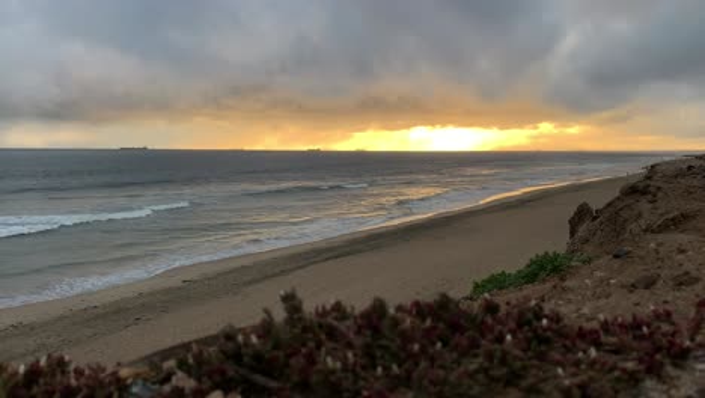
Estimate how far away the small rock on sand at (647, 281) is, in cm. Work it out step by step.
Edges: (629, 284), (659, 279)
Physical size ~ 28.4 cm
Apparent size = sqrt((659 - 629)**2 + (284 - 279)**2) = 30 px
Focal length ~ 630 px
Distance = focal length * physical size / apparent size = 630 * 28.4 / 30 = 596.4 cm
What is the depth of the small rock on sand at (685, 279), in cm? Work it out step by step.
Edges: (672, 285), (697, 275)
Physical size ~ 24.6 cm
Apparent size = sqrt((697 - 672)**2 + (285 - 275)**2) = 27 px
Distance = focal length * physical size / apparent size = 630 * 24.6 / 27 = 574.0 cm
